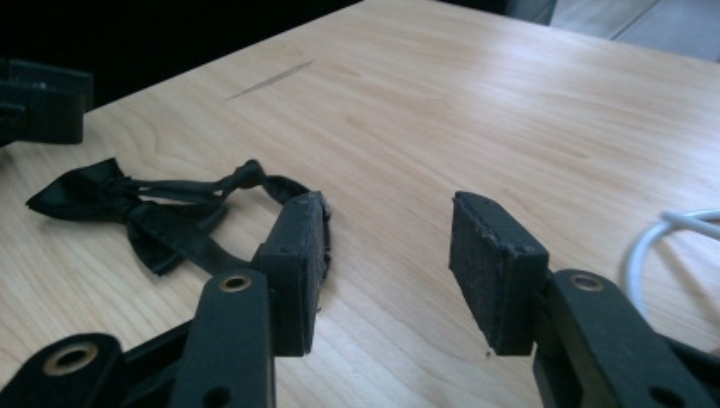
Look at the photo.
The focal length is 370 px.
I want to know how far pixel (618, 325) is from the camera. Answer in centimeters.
5.7
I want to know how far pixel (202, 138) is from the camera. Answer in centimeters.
24.9
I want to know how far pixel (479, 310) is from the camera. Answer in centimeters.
8.3
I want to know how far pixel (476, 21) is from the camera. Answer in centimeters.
37.8
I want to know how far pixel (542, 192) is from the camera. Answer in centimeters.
19.9
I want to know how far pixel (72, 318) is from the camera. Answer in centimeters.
15.7
